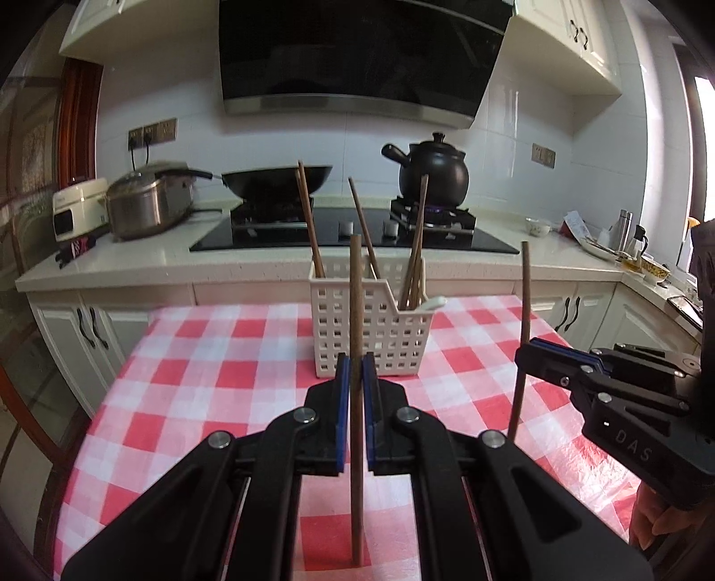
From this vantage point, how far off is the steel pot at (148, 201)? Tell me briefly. Maybe 22.6 inches.
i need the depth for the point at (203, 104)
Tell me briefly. I'd estimate 29.3 inches.
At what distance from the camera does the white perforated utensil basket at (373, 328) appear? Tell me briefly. Roughly 12.6 inches.
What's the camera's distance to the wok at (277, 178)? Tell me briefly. It's about 23.1 inches away.
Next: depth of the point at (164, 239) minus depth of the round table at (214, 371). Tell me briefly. Depth difference is 10.0 inches.
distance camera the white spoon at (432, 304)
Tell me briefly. Depth: 12.4 inches.
